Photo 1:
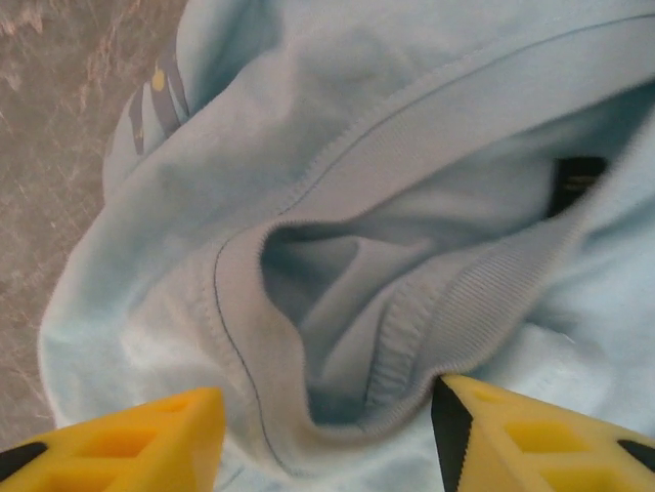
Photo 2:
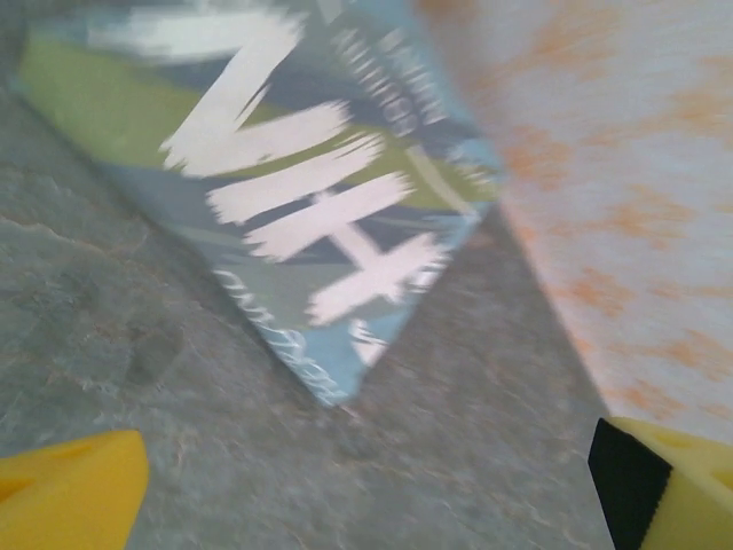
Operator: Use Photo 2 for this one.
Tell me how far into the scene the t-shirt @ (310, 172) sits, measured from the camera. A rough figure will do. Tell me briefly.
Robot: 25 centimeters, roughly.
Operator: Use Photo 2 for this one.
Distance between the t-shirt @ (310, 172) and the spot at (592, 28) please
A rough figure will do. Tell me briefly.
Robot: Just about 19 centimeters.
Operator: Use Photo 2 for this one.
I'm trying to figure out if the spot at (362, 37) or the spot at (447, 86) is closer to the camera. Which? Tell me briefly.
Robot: The spot at (362, 37), I think.
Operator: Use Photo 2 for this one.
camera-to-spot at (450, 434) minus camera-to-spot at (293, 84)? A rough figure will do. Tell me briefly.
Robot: by 10 centimeters
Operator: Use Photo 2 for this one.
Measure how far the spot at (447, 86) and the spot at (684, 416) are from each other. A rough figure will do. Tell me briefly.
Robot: Roughly 39 centimeters in a straight line.
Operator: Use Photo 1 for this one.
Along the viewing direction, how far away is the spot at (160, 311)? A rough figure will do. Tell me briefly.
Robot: Close to 12 centimeters.
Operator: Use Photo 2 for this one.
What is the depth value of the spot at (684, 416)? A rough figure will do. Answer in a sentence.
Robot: It's roughly 44 centimeters from the lens.
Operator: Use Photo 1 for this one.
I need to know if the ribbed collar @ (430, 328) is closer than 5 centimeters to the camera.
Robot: no
